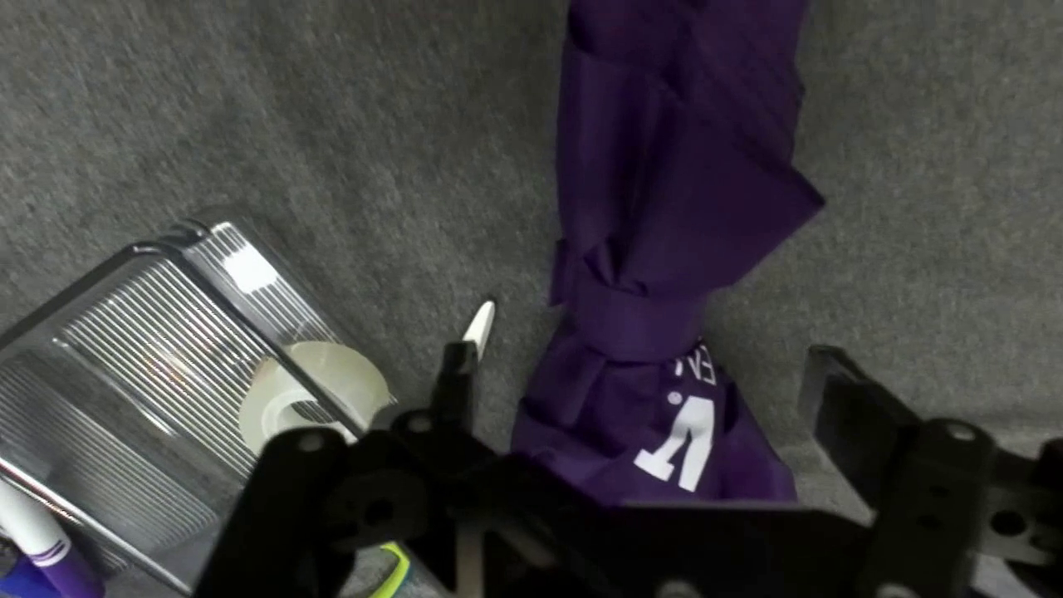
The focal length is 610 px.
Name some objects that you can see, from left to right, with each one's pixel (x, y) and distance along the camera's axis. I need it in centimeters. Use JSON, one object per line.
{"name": "purple and white marker", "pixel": [26, 521], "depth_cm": 25.4}
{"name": "clear plastic tray", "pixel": [121, 396], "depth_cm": 24.9}
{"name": "clear tape roll", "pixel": [267, 410], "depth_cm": 23.3}
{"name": "purple fabric bag", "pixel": [677, 119], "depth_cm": 15.8}

